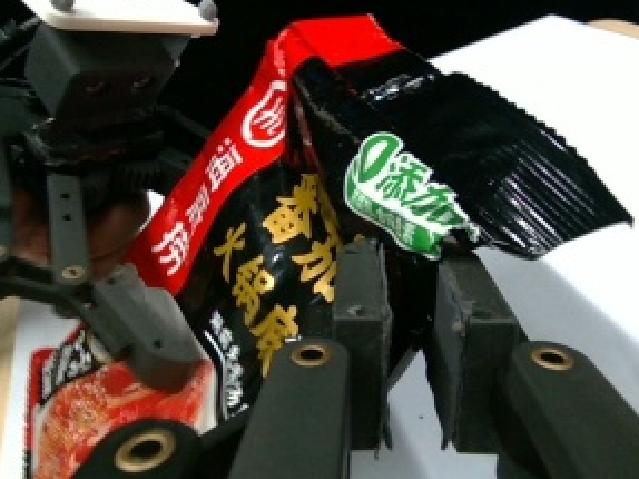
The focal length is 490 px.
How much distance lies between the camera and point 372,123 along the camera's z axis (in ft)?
0.41

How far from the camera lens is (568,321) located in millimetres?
205

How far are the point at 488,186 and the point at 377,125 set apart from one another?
0.04 metres

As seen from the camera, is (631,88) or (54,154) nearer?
(54,154)

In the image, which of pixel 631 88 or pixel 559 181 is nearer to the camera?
pixel 559 181

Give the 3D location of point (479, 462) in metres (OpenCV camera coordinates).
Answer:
(0.059, 0.081, 0.172)

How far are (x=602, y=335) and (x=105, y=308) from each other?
0.628 ft

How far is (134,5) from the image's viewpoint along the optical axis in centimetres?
18.5

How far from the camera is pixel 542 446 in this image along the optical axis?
0.178 ft

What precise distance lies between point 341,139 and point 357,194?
2.1cm

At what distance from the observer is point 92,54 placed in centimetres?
18.0

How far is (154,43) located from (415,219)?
0.15 metres

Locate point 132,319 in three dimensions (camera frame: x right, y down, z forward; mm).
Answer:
(-57, 25, 153)

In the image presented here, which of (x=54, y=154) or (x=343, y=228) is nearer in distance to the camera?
(x=343, y=228)

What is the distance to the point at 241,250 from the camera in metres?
0.16

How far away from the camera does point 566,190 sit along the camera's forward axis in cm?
9.0

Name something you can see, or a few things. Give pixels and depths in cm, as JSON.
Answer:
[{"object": "packet", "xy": [308, 232], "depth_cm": 14.9}]

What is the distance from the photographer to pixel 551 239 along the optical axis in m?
0.09
